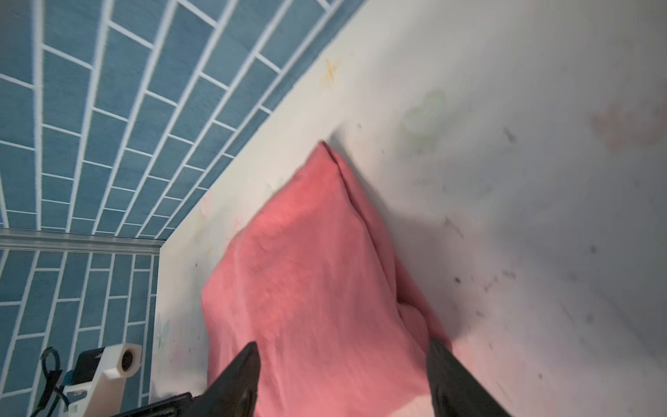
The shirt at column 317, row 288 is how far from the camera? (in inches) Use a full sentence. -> From where the picture was taken, the shirt at column 317, row 288 is about 6.5 inches away.
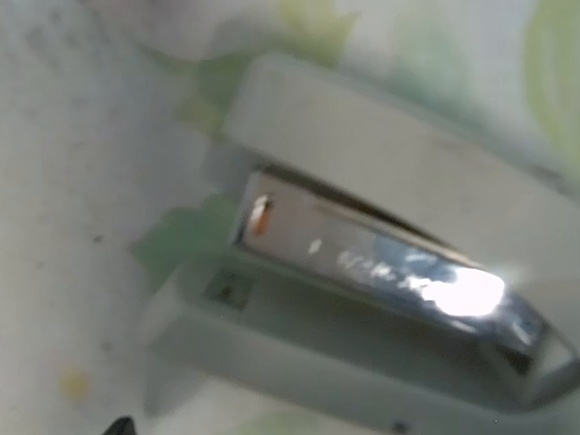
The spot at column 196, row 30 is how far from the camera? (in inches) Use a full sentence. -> From where the picture was taken, the spot at column 196, row 30 is about 3.6 inches away.
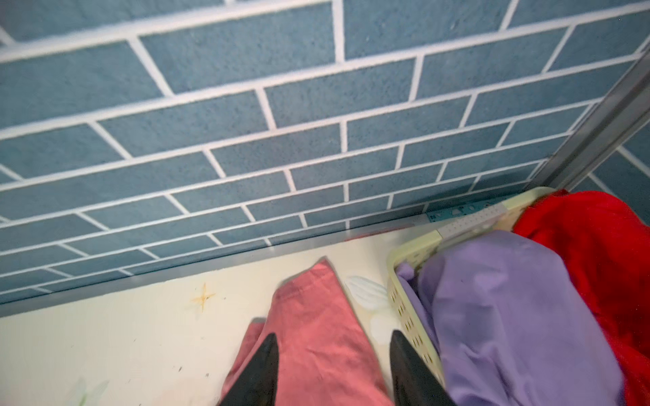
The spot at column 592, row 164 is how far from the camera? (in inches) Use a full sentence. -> From where the picture was taken, the spot at column 592, row 164 is about 10.8 inches away.
